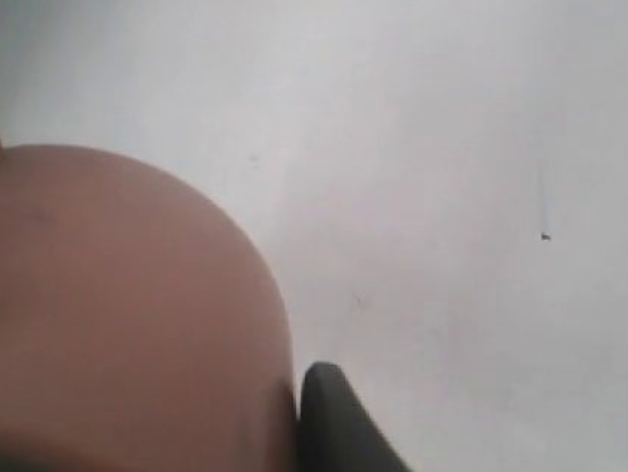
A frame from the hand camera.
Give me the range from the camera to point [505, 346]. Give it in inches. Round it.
approx. 10 in
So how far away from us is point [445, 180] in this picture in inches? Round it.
approx. 10 in
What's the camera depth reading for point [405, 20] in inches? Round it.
approx. 10 in
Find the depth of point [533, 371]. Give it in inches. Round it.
approx. 10 in
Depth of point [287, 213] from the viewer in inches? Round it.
approx. 10 in
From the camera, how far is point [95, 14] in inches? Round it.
approx. 10 in
